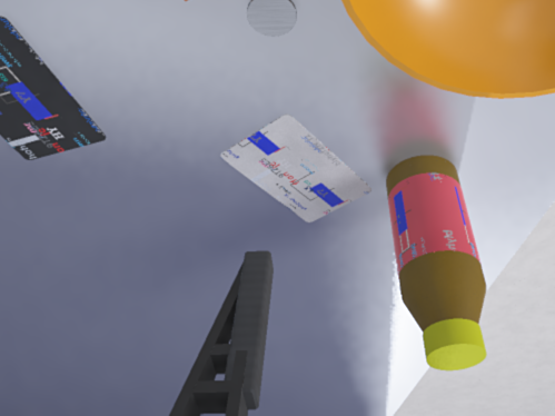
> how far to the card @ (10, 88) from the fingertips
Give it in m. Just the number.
0.251
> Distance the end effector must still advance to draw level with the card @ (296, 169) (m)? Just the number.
0.166
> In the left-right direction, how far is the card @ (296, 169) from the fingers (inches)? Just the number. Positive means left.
1.9
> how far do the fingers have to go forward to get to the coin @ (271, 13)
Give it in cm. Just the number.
15.3
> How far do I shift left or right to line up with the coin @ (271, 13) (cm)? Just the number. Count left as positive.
5.4
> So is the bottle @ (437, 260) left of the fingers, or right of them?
right
